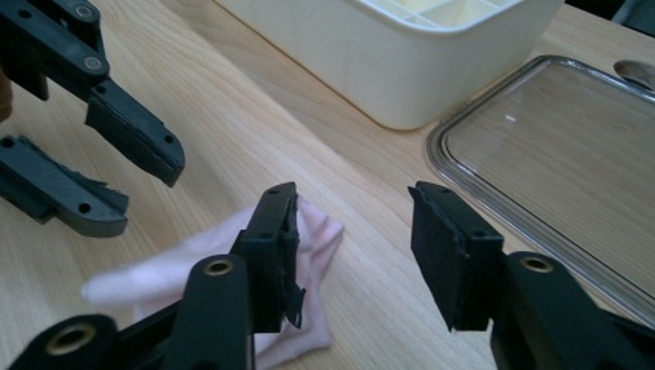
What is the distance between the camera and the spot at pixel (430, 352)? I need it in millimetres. I'd say 147 mm.
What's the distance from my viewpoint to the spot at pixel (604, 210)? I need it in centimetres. The depth is 20.0 cm.
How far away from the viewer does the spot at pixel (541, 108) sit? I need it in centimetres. Looks like 25.7 cm.
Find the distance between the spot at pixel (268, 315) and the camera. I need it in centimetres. It's roughly 7.4 cm from the lens.
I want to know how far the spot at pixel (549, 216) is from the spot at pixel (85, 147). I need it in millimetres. Roughly 284 mm.
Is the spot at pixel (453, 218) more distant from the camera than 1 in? Yes
